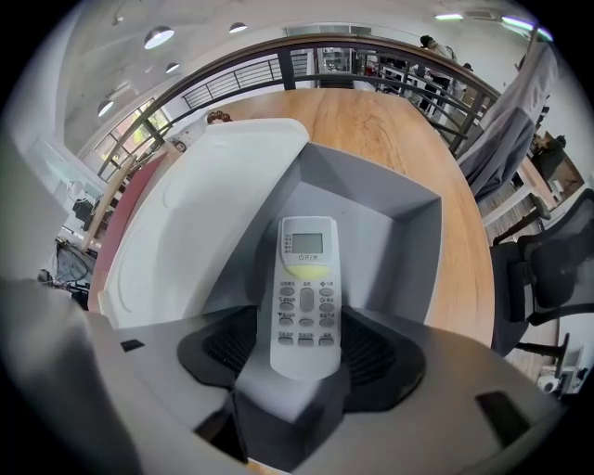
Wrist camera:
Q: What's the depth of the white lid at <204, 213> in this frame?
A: 8.5 cm
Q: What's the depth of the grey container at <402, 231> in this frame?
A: 12.8 cm
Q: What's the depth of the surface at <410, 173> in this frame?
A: 16.4 cm
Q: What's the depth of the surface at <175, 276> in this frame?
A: 7.2 cm
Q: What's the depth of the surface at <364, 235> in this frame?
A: 13.2 cm
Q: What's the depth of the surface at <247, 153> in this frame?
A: 10.0 cm
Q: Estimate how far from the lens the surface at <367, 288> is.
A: 11.4 cm
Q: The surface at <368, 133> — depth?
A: 20.9 cm
